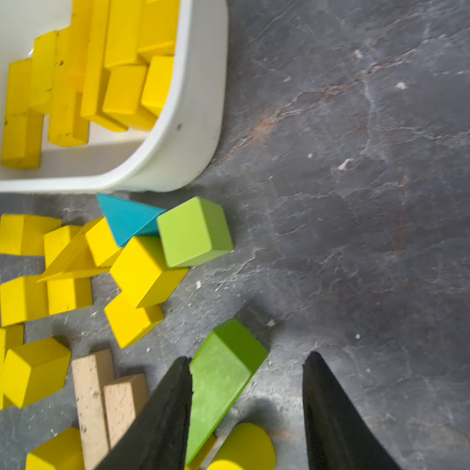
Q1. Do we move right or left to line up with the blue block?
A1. Left.

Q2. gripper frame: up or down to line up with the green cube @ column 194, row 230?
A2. Up.

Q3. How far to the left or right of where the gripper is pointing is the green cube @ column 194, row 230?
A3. 1.1 inches to the left.

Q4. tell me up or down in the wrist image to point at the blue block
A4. Up.

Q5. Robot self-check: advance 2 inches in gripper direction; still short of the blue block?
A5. Yep.

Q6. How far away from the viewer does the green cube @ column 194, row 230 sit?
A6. Around 5.7 inches.

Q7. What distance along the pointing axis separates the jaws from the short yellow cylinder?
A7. Around 0.4 inches.

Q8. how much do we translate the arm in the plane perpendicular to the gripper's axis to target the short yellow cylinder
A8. 0.0 inches to the right / 2.7 inches down.

